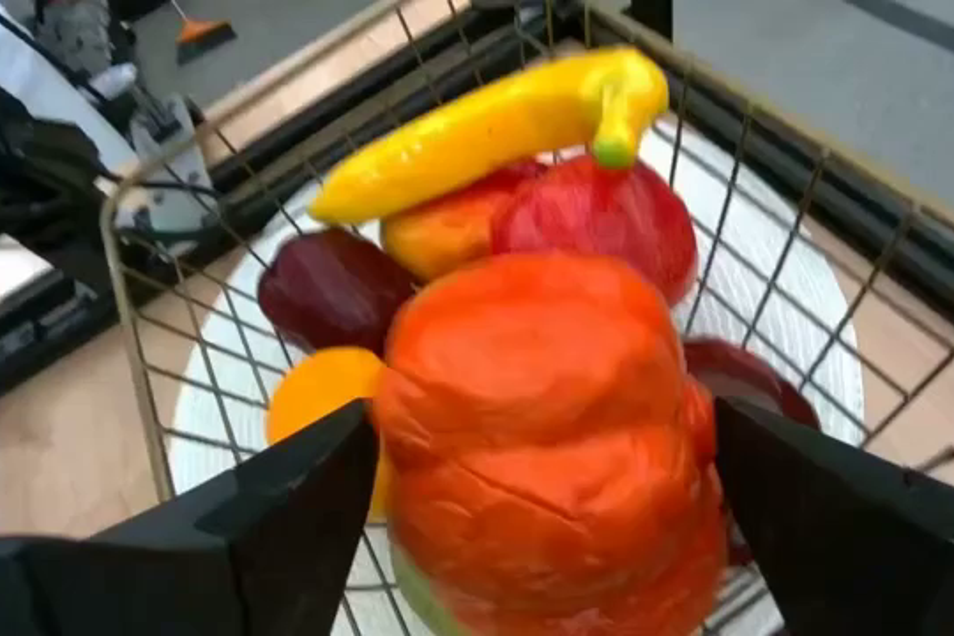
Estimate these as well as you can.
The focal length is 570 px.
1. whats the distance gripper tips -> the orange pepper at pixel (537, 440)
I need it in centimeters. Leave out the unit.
2.1
